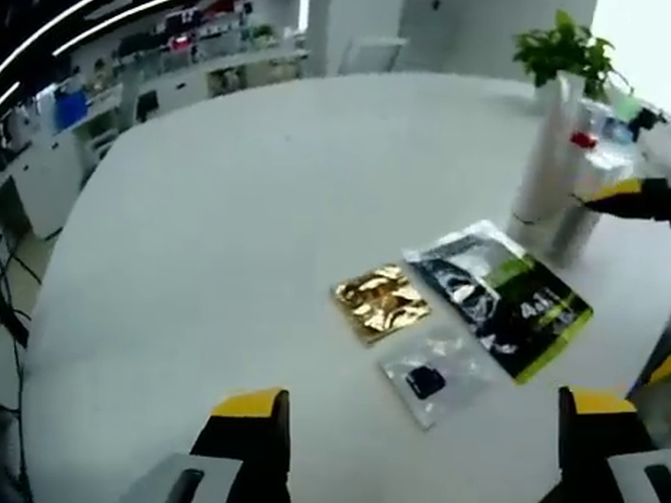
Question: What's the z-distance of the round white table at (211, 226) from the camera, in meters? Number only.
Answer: 0.346

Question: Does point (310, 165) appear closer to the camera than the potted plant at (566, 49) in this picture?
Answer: yes

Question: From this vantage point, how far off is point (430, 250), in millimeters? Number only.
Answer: 286

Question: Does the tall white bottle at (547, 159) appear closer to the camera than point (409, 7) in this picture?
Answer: yes

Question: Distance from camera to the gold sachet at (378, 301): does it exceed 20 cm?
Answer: yes

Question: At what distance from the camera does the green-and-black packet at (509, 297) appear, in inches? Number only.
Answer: 9.1

